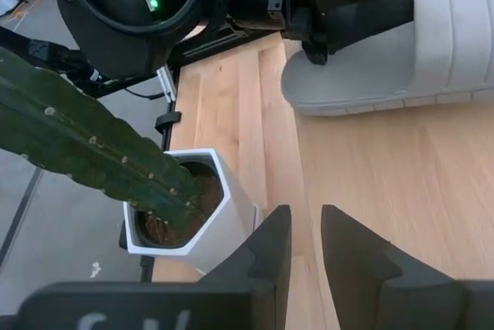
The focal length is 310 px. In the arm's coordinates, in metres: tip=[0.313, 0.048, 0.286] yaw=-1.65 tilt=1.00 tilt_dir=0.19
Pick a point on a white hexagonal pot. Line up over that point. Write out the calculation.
White hexagonal pot: pixel (233, 221)
Spot straight below the gripper: (369, 292)
Gap right in the picture ≈ -0.142 m
Gap up in the picture ≈ 0.090 m
Picture right, in the arm's axes = (cos(yaw), sin(yaw)) = (cos(-1.65), sin(-1.65)) = (-0.079, -0.997)
Picture up, in the arm's axes = (-sin(yaw), cos(yaw)) = (0.997, -0.079)
Move = gap right * picture right + gap up * picture up = -0.142 * (-0.079, -0.997) + 0.090 * (0.997, -0.079) = (0.101, 0.134) m
New position = tip + move = (0.313, 0.048) + (0.101, 0.134) = (0.414, 0.182) m
Length of the move = sqrt(0.101^2 + 0.134^2) = 0.168 m
Lined up already (within 0.02 m)? 0.168 >= 0.02, so no
